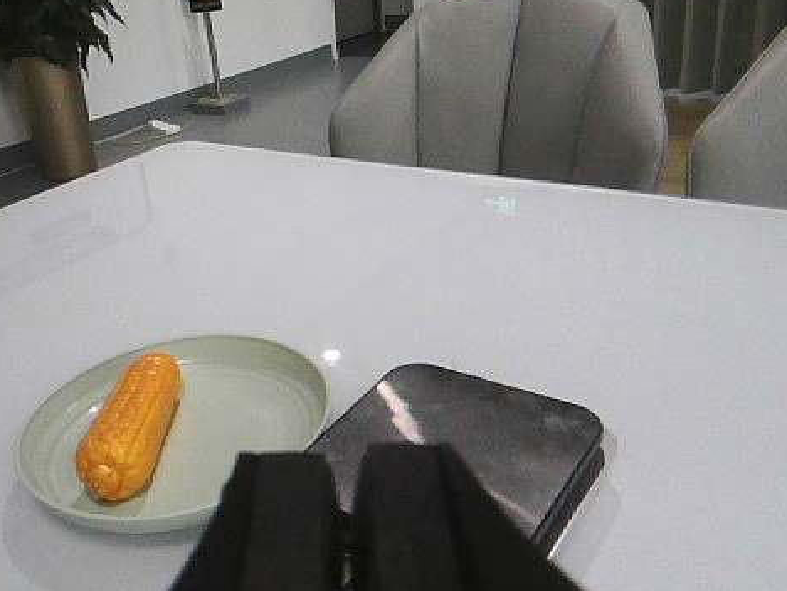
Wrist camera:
Before I pick it up, is the corn wider than 2 centimeters?
Answer: yes
So how far away from us is the corn in this picture, in centimetres? Number only.
Answer: 49.3
Camera distance of the scale, in centimetres? Number only.
Answer: 46.3
